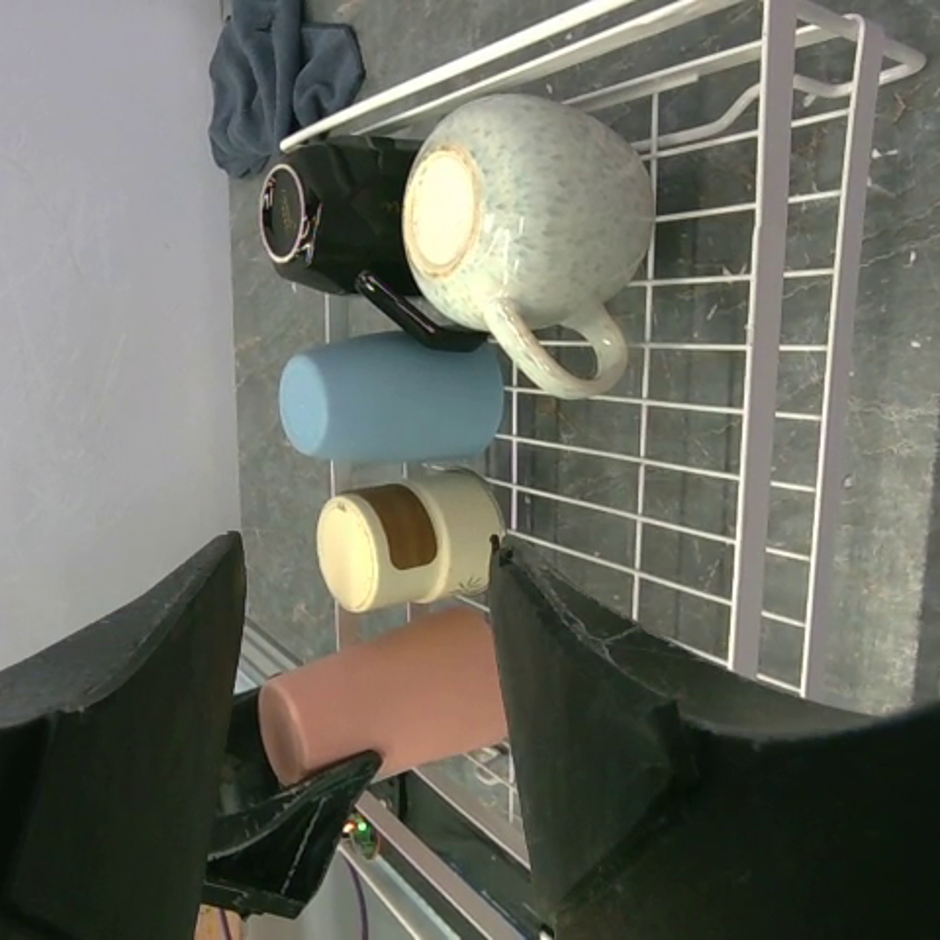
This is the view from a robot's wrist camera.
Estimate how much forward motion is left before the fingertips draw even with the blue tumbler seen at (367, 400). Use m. 0.185 m
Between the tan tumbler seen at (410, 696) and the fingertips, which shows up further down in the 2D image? the tan tumbler seen at (410, 696)
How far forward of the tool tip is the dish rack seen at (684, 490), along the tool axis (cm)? 15.2 cm
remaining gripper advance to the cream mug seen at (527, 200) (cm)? 17.6 cm
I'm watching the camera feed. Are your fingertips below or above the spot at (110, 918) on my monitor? above
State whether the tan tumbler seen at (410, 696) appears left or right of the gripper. right
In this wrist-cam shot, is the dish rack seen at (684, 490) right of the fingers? yes
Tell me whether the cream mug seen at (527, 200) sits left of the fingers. no
